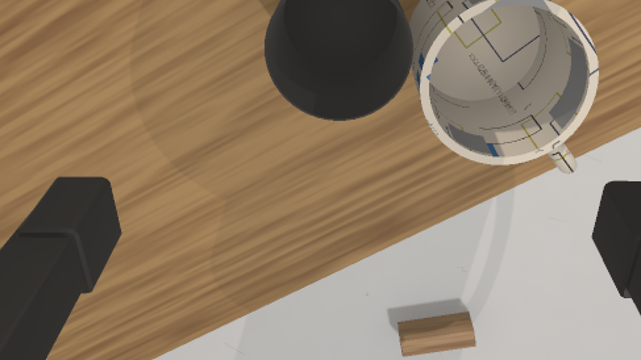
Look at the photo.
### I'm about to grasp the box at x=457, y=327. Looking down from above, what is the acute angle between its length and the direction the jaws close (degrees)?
10 degrees.

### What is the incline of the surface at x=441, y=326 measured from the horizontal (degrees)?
90 degrees.

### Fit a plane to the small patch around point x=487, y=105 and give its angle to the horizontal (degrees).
88 degrees.

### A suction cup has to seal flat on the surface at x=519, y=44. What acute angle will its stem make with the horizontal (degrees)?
90 degrees.

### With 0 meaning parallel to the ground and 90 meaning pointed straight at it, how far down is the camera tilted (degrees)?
63 degrees.

